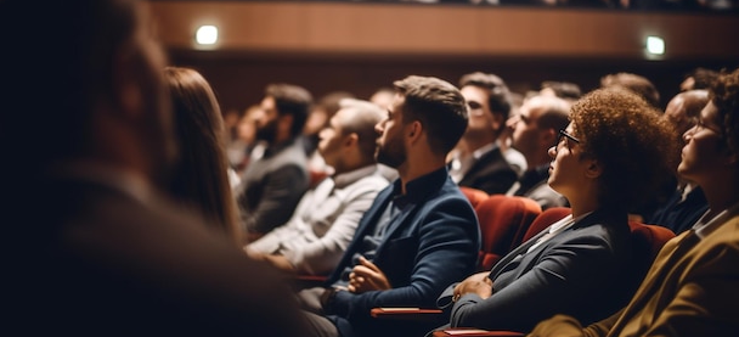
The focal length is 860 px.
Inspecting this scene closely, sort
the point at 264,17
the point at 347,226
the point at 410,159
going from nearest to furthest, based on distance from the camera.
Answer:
the point at 410,159, the point at 347,226, the point at 264,17

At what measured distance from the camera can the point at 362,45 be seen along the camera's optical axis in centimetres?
800

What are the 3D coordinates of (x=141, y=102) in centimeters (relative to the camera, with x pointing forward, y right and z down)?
(86, -23, -7)

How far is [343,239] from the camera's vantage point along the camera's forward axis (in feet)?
10.5

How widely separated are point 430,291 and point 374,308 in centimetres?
16

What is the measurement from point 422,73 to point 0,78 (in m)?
7.95

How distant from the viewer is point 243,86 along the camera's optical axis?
9.03 metres

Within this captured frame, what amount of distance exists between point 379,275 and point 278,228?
1.66 meters

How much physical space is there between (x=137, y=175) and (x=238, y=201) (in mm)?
3357

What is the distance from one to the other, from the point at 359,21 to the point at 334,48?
16.3 inches

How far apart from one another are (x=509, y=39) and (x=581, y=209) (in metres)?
6.05

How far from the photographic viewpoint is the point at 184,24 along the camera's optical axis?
7.83 m

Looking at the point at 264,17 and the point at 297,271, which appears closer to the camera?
the point at 297,271

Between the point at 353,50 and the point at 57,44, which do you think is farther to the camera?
the point at 353,50

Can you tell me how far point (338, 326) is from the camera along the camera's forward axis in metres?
2.51

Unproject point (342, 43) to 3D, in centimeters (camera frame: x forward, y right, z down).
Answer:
(802, -26, -117)

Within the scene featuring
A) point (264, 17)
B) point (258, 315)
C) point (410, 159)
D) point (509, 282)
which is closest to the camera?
point (258, 315)

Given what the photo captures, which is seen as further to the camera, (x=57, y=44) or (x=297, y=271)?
(x=297, y=271)

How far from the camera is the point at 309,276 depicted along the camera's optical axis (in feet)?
10.6

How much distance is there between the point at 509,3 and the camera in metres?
7.87

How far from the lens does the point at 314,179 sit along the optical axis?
4.94 m

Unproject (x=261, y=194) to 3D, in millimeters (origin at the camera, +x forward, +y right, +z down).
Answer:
(4287, -539, 128)

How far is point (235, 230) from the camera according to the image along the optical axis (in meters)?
1.62
